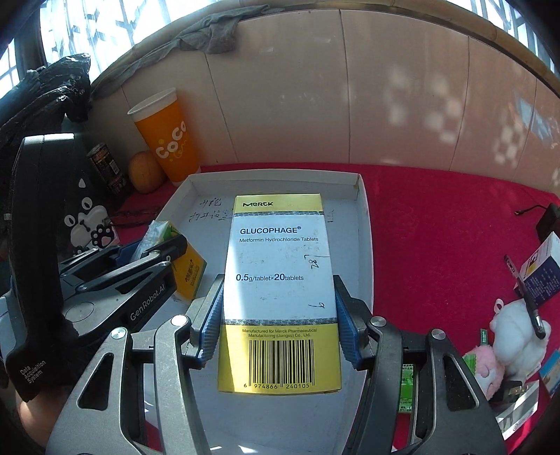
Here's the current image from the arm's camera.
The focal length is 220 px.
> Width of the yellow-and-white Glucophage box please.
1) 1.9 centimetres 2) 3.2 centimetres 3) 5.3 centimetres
3) 5.3 centimetres
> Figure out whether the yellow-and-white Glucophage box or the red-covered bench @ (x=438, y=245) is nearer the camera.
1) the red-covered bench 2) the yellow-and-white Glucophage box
2) the yellow-and-white Glucophage box
